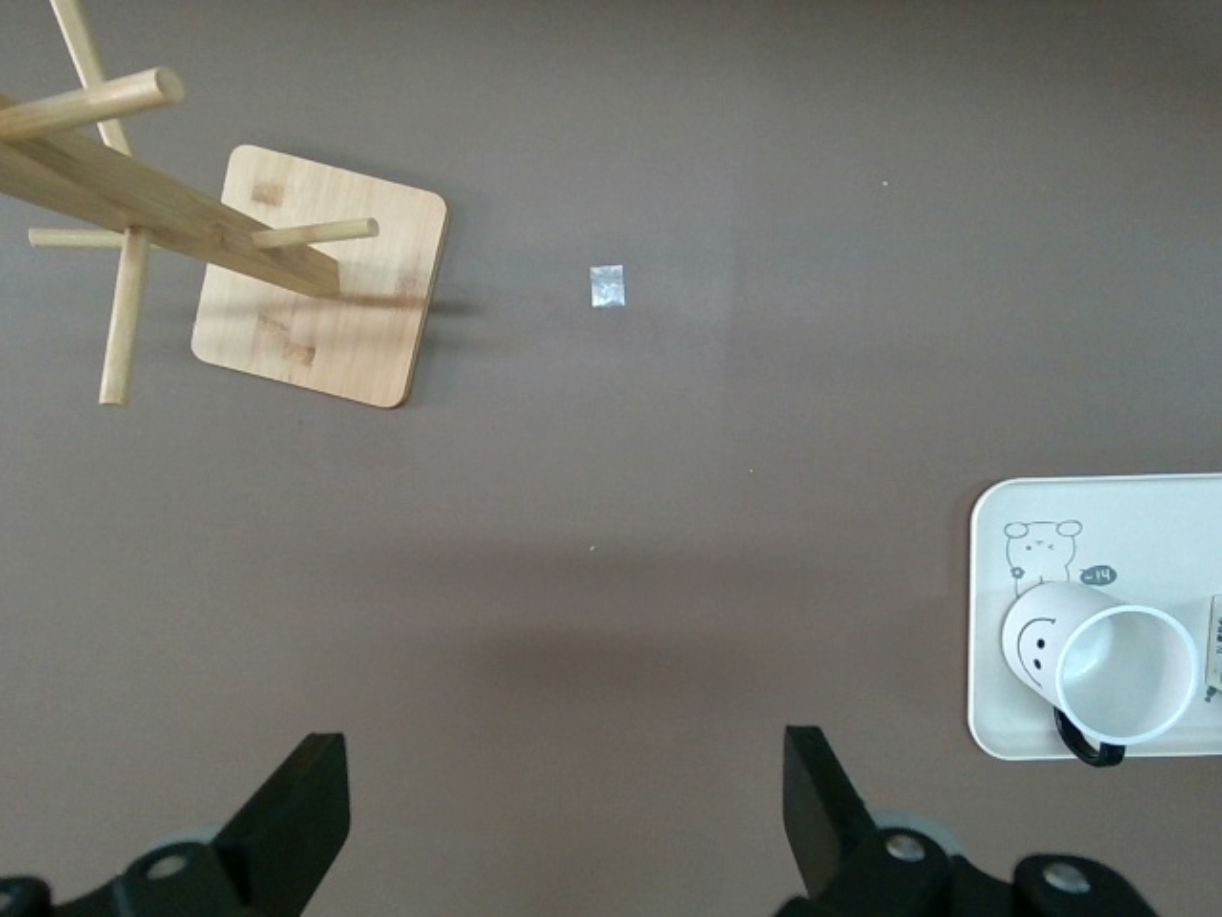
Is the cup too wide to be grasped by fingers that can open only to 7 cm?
yes
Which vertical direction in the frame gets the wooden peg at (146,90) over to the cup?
down
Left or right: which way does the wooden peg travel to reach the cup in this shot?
right
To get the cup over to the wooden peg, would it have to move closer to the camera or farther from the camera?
closer
